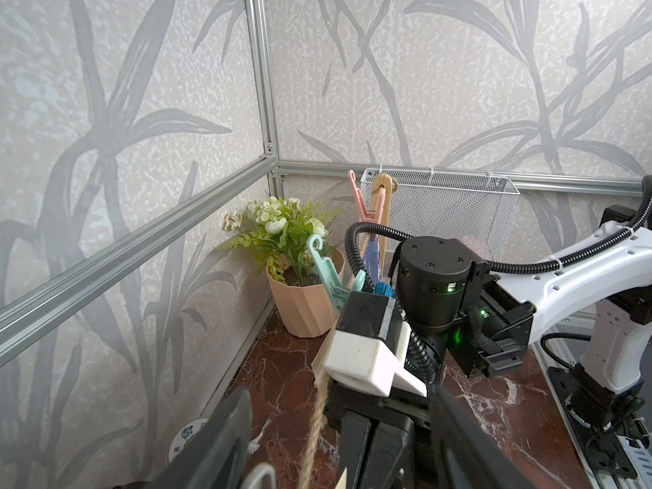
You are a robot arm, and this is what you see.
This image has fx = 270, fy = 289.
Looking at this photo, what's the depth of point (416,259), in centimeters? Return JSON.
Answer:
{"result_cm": 22.1}
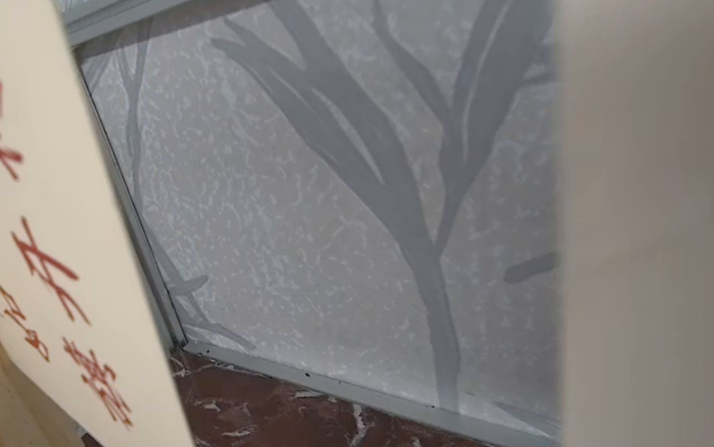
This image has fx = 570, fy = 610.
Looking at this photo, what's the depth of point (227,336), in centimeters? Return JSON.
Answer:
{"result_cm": 72.8}
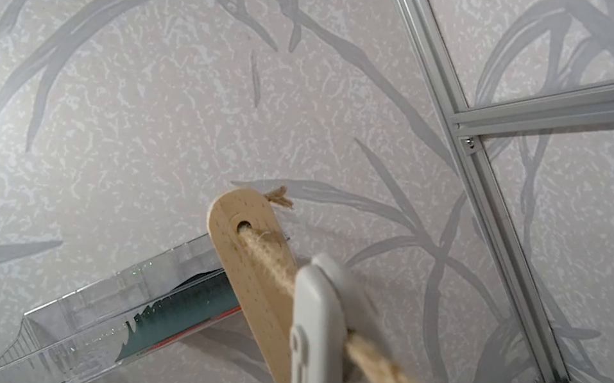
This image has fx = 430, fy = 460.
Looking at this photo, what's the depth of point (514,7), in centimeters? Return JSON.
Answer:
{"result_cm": 48.2}
